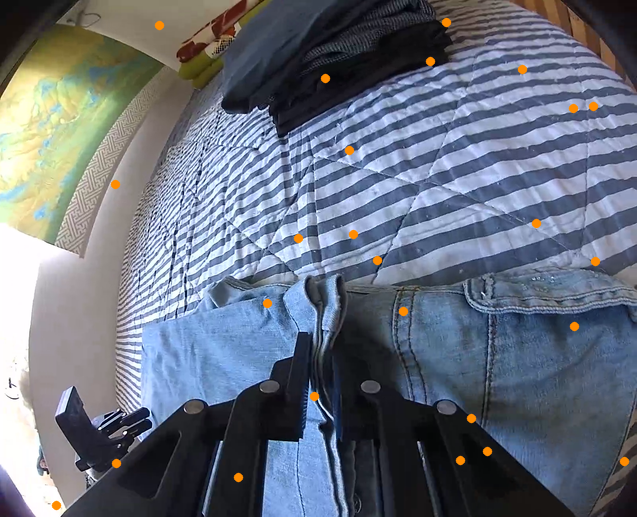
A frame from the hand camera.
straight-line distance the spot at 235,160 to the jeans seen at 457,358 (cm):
34.8
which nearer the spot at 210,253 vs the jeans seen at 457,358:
jeans seen at 457,358
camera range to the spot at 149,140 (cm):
98.8
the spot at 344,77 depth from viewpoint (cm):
18.4
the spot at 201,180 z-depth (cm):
39.1
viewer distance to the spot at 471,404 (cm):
9.1
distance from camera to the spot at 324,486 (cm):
12.0
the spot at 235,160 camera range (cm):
31.2
